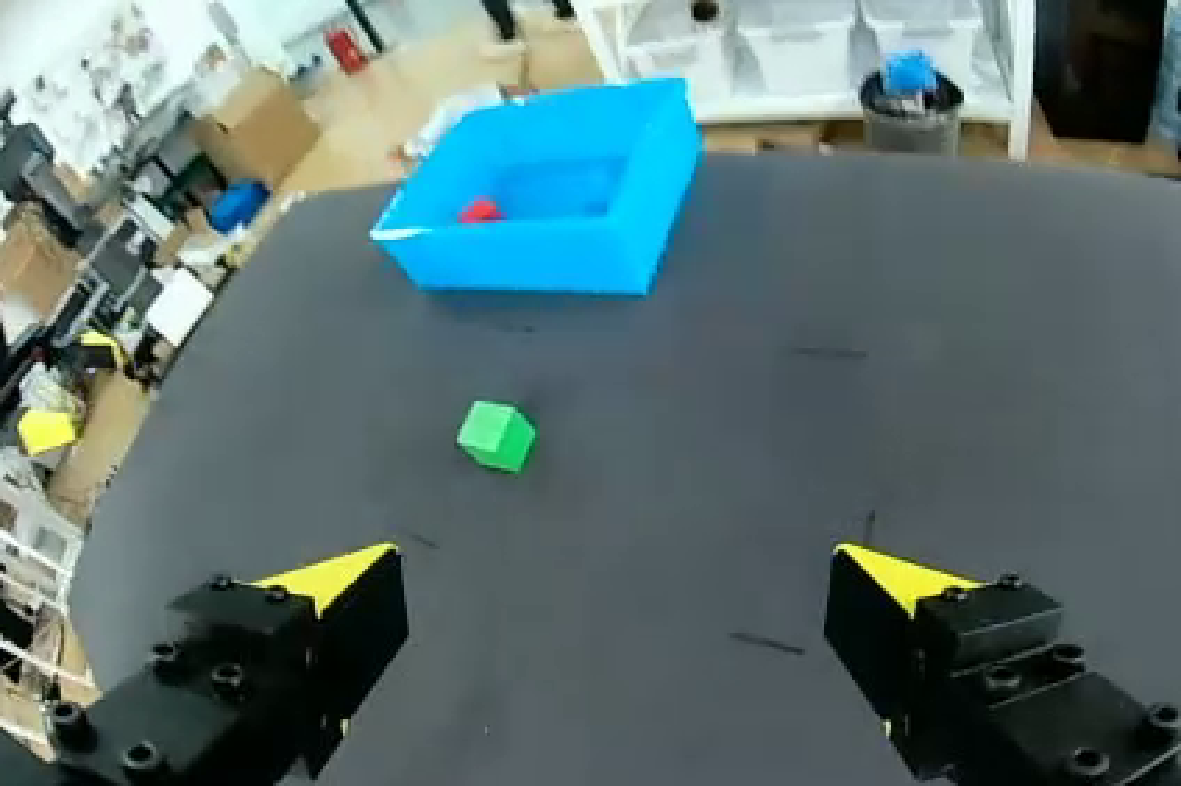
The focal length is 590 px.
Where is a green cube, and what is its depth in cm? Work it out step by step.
Location: (499, 436)
Endpoints: (463, 419), (531, 453)
Span in the image = √((531 - 463)² + (453 - 419)²) = 76 px
True span ≈ 4.4 cm
Distance = focal length · true span / span in the image = 590 · 4.4 / 76 = 34.2 cm
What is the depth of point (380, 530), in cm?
34.6
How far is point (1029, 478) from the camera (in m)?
0.235
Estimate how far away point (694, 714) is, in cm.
22.9
